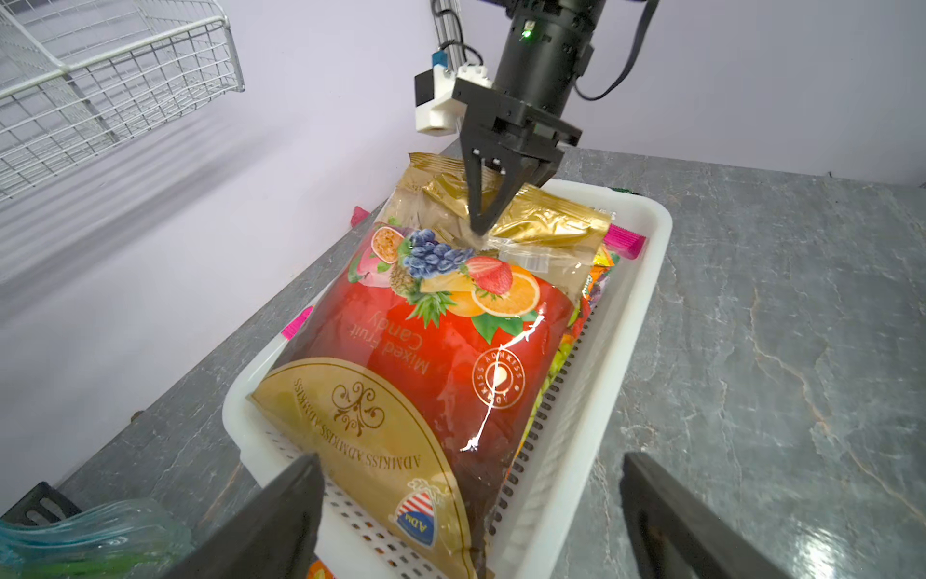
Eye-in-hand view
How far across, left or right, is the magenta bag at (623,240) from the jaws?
Estimate: 5.8 in to the right.
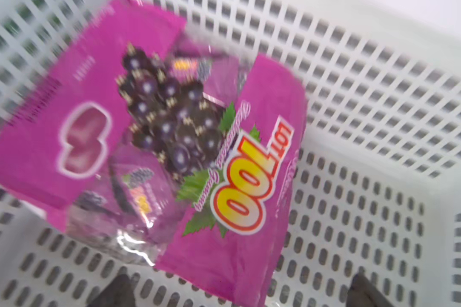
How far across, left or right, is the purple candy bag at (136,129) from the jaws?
Estimate: 2.2 in to the left.
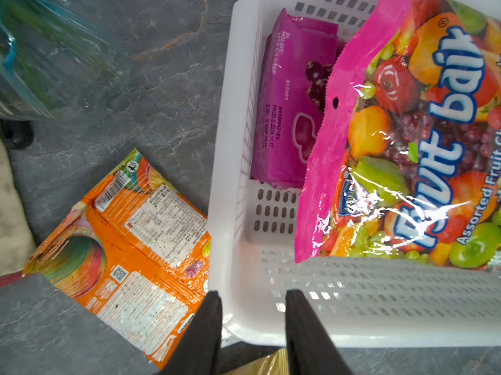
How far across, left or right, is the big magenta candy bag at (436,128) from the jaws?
Estimate: 5.0 in to the right.
